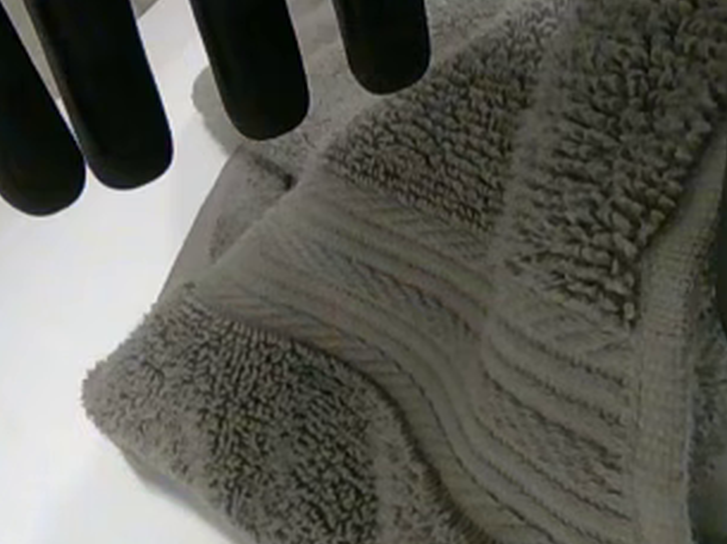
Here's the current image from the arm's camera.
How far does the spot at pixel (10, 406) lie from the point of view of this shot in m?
about 0.368 m

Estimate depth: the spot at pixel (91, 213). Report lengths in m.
about 0.466 m

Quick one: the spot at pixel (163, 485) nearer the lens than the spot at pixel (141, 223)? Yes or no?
yes

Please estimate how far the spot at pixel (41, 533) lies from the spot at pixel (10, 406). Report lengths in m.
about 0.090 m

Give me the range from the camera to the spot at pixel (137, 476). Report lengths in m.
about 0.280 m

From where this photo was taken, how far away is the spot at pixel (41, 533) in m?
about 0.291 m

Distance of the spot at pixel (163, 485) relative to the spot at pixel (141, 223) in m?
about 0.173 m

